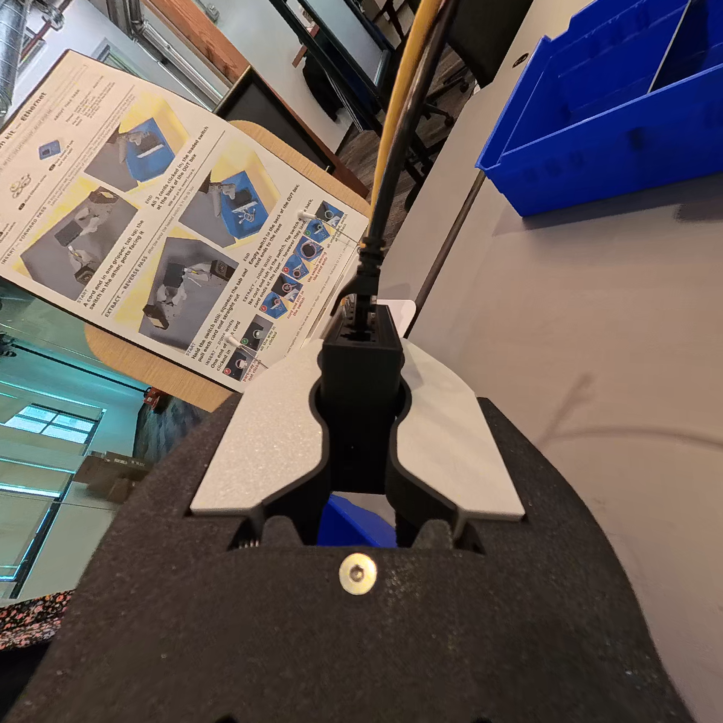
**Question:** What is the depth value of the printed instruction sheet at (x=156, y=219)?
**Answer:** about 34.9 cm

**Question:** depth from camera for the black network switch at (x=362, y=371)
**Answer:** about 8.9 cm

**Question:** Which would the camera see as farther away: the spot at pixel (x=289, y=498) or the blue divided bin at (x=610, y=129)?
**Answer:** the blue divided bin at (x=610, y=129)

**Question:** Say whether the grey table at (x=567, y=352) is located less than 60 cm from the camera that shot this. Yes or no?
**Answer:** yes

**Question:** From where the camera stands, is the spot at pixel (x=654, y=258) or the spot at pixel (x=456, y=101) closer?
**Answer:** the spot at pixel (x=654, y=258)

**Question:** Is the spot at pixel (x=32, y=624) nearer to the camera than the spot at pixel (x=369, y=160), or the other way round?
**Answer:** the spot at pixel (x=32, y=624)

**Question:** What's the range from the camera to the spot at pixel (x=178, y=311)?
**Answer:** about 35.0 cm

